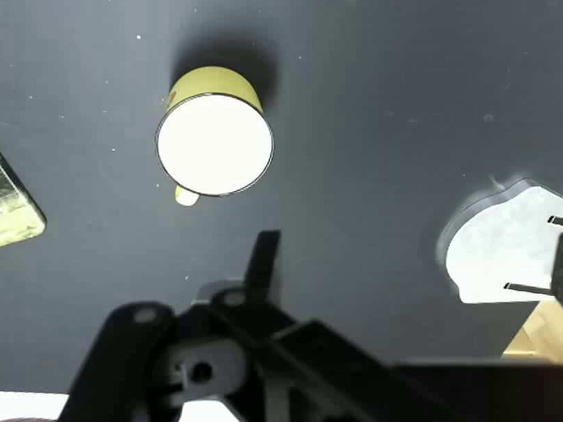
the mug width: 0.091 metres
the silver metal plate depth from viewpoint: 0.647 metres
